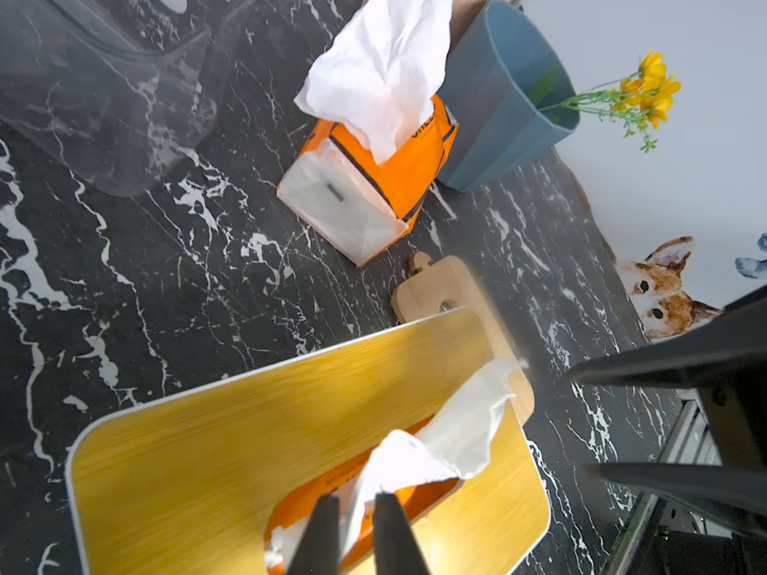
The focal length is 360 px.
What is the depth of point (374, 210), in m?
0.263
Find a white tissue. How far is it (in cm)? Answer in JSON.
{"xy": [374, 80], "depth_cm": 26.3}
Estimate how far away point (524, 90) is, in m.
0.391
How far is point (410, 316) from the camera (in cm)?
32.0
